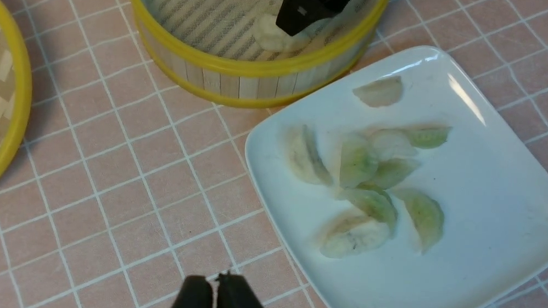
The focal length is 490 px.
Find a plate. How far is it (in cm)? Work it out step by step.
Pixel: (481, 248)
Endpoints: (298, 263), (510, 128)
Size in pixels = √((510 − 298)² + (263 − 128)²) = 251 px
Actual size ≈ 23.8 cm
Distance from the camera = focal length × actual size / size in pixels = 490 × 23.8 / 251 = 46.5 cm
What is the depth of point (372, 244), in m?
0.434
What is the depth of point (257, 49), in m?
0.491
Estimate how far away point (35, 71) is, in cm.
52.3
